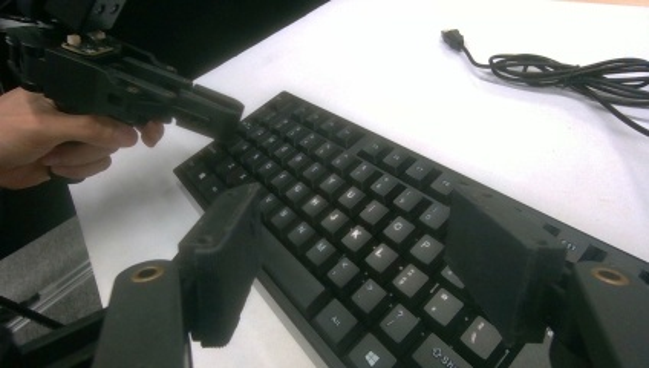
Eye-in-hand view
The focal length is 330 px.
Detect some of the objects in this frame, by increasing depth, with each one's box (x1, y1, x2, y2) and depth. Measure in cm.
1. black keyboard: [174, 92, 647, 368]; 19.8 cm
2. black coiled cable: [442, 29, 649, 136]; 23.1 cm

